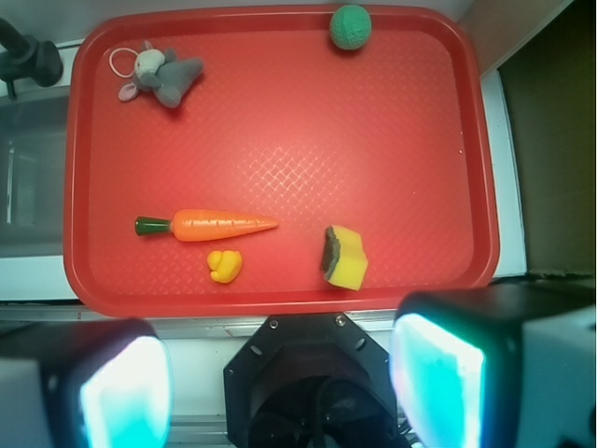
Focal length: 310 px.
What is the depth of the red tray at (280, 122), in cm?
30.2
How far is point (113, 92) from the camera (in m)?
0.301
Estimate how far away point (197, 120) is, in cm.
30.1
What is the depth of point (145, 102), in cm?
30.1
